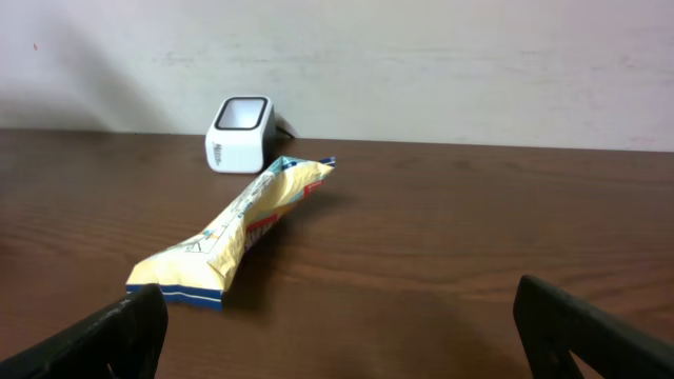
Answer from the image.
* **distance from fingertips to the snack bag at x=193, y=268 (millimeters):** 209
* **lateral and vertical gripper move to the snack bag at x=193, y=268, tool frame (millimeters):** left 112 and down 99
